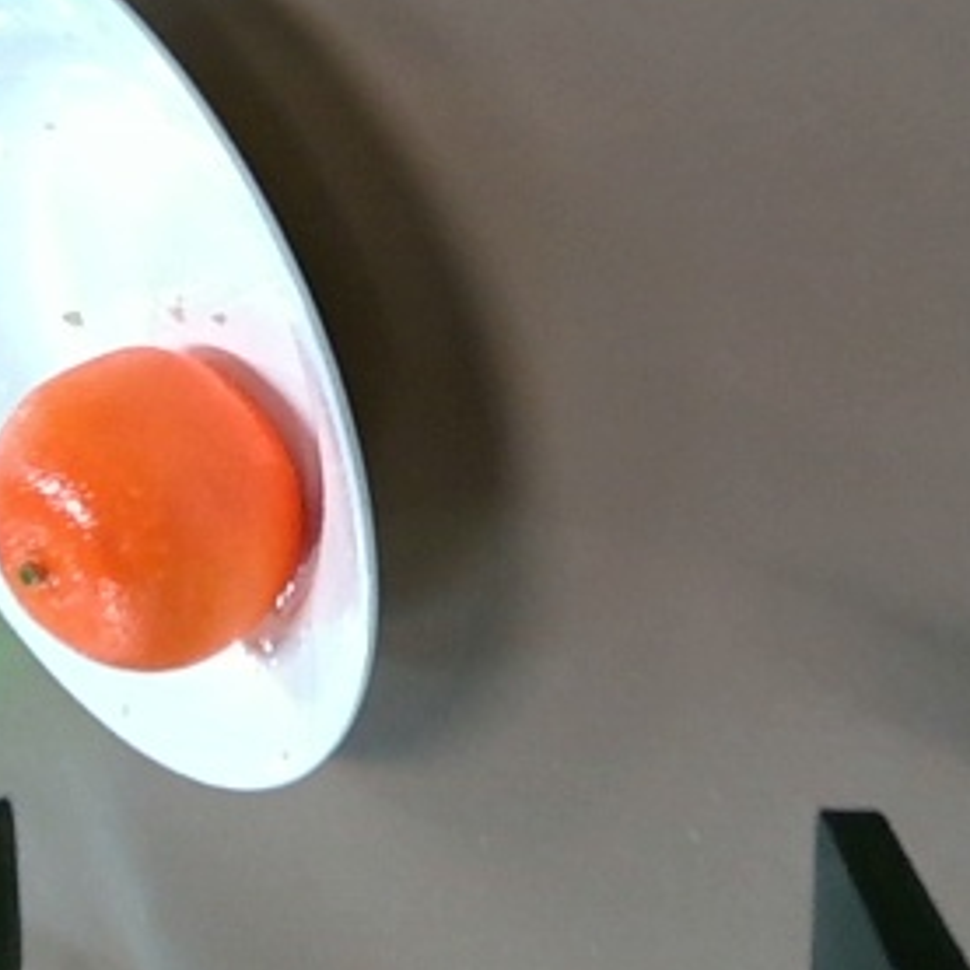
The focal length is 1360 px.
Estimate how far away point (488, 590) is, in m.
0.292
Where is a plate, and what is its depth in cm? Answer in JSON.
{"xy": [43, 208], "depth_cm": 35.5}
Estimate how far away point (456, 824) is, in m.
0.334
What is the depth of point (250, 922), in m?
0.439
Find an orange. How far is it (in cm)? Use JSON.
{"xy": [145, 499], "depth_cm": 28.4}
